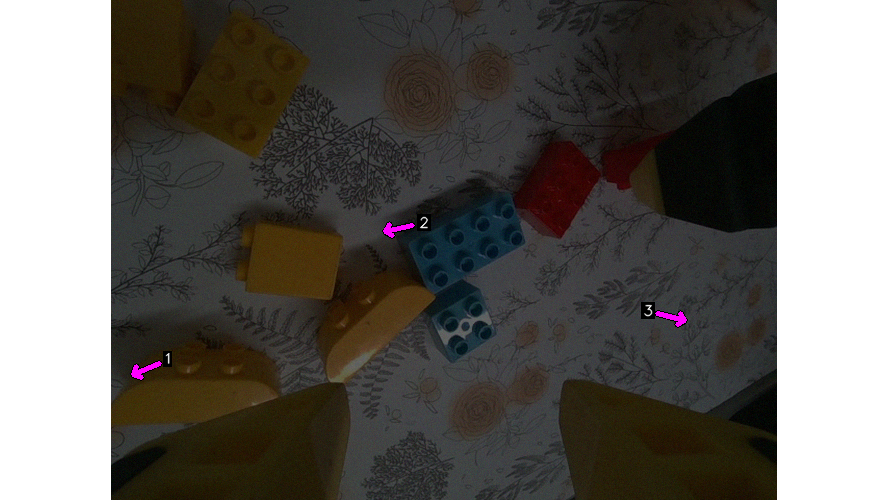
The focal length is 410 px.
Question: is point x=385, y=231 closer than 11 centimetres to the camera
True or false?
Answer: false

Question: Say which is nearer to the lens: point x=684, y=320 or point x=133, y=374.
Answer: point x=133, y=374

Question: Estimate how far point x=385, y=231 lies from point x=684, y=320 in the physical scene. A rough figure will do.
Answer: 27 centimetres

